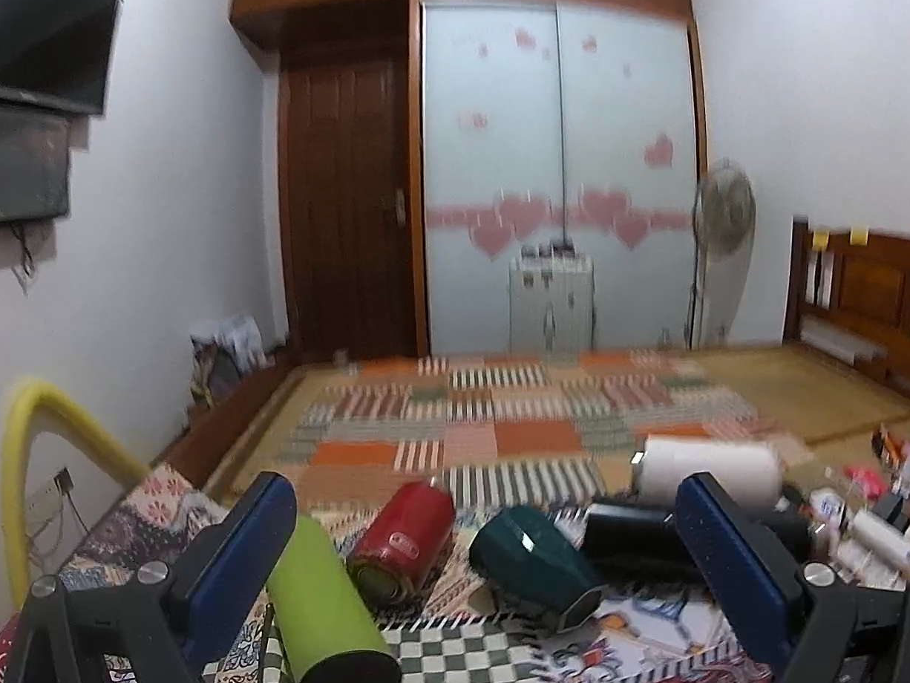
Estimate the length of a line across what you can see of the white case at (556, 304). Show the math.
Actual size: about 35.7 cm
Endpoints: (510, 304), (593, 304)
Apparent size = 593 - 510 = 83 px
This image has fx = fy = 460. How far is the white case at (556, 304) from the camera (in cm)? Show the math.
Depth = focal length * actual size / apparent size = 460 * 35.7 / 83 = 197.9 cm
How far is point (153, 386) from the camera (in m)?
1.369
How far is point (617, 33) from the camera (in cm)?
193.6
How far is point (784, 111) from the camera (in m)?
1.446
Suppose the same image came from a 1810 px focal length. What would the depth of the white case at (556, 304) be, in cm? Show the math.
Depth = focal length * actual size / apparent size = 1810 * 35.7 / 83 = 778.5 cm
